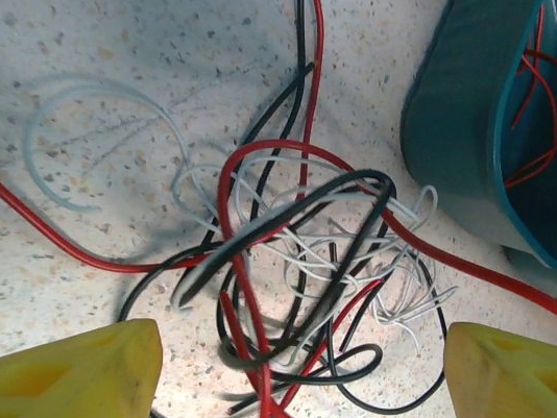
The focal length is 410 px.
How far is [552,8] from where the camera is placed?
0.325 m

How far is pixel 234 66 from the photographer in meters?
0.172

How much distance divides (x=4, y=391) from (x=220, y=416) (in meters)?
0.143

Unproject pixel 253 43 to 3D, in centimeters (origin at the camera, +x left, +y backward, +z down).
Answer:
(1.1, -17.5, -7.3)

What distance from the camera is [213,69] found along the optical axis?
0.166 m

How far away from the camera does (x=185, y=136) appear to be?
0.164 metres

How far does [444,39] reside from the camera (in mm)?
236

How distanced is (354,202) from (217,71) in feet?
0.344

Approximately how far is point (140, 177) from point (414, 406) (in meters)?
0.247

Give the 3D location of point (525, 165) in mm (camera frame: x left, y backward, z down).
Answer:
(-198, -314, -35)

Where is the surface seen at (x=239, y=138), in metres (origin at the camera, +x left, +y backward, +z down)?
(0.017, -0.178, -0.031)

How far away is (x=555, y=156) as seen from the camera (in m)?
0.305

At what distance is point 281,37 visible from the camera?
0.183m

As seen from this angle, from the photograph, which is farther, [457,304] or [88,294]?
[457,304]

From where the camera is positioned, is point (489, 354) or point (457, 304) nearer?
point (489, 354)

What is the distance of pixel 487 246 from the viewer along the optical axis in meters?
0.327

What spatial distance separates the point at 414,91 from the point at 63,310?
217 mm

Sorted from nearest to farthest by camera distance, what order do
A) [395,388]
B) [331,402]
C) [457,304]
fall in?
[331,402] < [395,388] < [457,304]

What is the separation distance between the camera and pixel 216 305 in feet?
0.601

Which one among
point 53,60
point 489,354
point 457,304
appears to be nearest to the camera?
point 489,354

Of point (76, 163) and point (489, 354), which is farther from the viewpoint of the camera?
point (76, 163)

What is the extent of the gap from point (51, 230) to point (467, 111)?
0.188 m

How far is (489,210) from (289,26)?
13.9 centimetres
